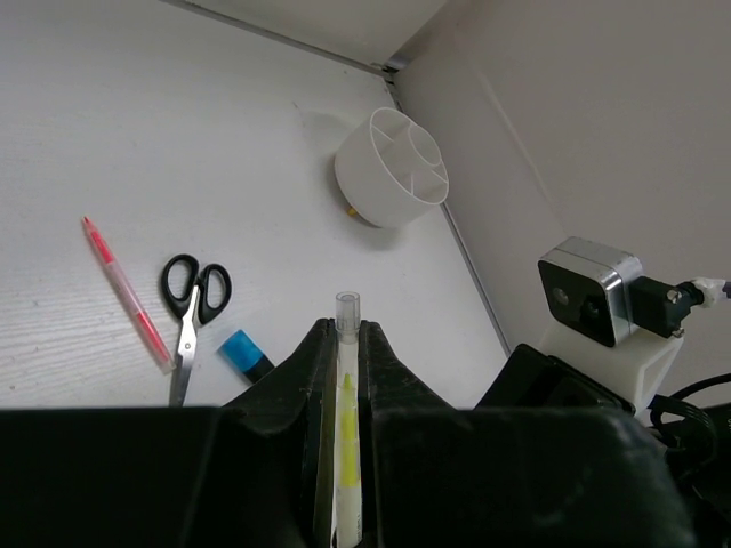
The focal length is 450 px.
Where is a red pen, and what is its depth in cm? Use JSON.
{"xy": [133, 307], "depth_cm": 36.4}
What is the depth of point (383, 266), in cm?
61.2
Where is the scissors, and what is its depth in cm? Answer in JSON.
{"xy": [189, 307], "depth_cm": 39.5}
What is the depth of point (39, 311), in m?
0.321
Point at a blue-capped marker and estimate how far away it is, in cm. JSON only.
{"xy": [240, 348], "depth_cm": 40.3}
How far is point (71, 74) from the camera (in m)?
0.411
